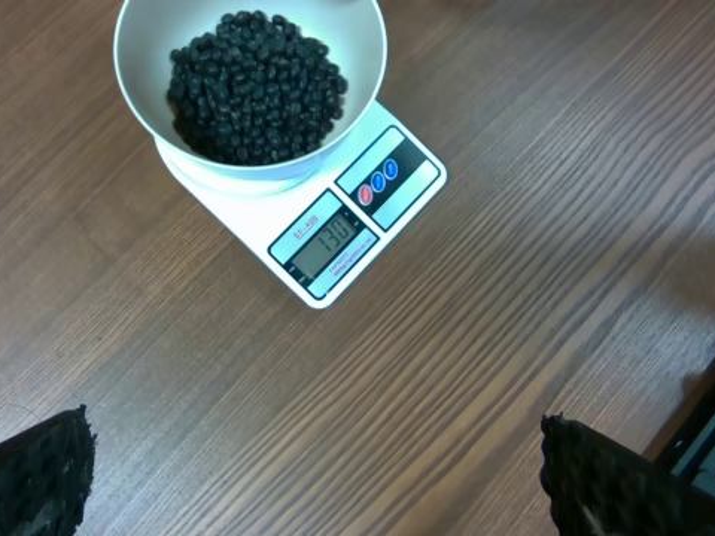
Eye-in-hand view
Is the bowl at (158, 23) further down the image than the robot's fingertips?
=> No.
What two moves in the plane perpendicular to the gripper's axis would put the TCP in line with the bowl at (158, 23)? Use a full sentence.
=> The in-plane displacement between the gripper axis and the bowl amounts to 4.4 in to the left and 3.1 in up.
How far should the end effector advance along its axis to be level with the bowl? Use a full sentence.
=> Along the gripper's pointing direction, the bowl lies ahead of the fingertips by 11.4 in.
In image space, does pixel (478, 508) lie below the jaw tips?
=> Yes.
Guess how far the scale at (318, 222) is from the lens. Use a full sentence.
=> The estimated depth of the scale from the camera is 14.2 in.
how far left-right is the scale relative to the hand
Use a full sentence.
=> The sideways correction needed to align the end effector with the scale is 0.3 in to the left.
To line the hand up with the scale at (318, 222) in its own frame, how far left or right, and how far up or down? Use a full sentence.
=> To line the gripper up with the scale at (318, 222) in its own frame, it should move 0.3 in to the left and 2.2 in down.
